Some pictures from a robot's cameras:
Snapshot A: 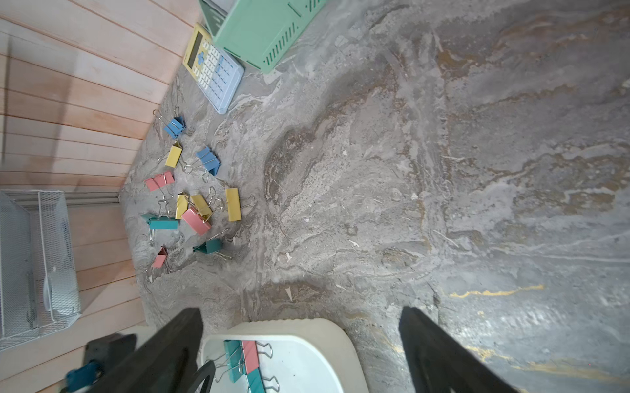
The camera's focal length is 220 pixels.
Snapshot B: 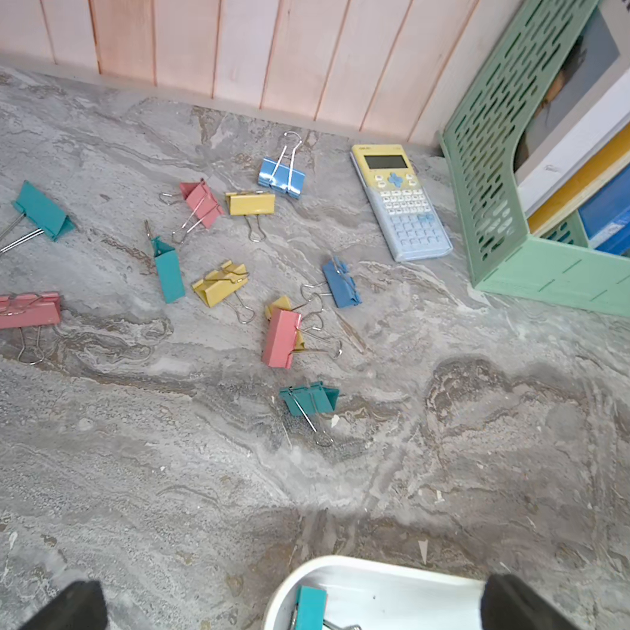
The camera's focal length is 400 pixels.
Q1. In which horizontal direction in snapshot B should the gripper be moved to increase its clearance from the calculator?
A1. Left

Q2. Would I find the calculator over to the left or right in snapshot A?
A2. Left

